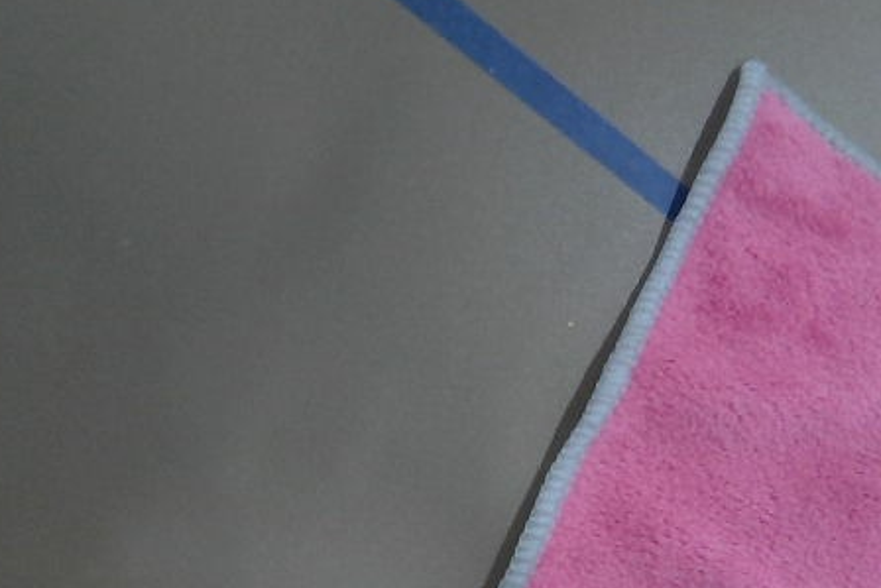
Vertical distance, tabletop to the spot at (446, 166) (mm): 0
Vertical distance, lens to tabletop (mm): 199
